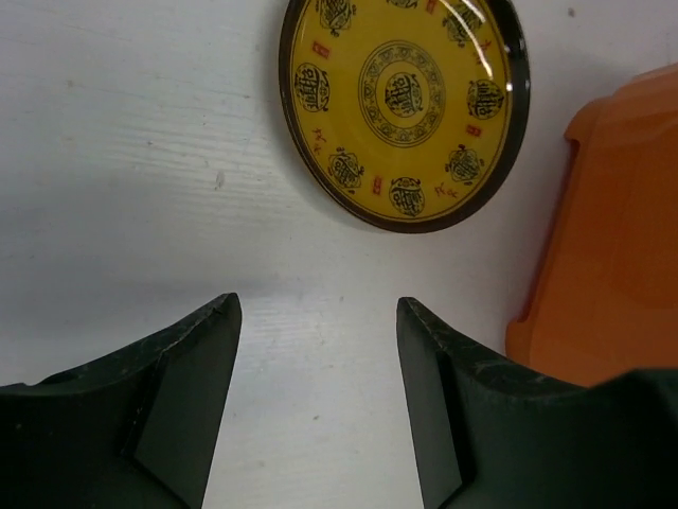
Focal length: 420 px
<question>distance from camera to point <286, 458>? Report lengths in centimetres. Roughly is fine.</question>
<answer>approx. 23cm</answer>
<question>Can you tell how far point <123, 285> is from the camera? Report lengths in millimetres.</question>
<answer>approx. 186mm</answer>
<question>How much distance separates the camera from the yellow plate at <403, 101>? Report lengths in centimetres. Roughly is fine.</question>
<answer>approx. 23cm</answer>
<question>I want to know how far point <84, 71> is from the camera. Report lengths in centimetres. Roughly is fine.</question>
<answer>approx. 17cm</answer>
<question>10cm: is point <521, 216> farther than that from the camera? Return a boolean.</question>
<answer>true</answer>
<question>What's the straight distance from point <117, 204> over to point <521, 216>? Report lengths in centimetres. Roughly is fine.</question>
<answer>approx. 24cm</answer>
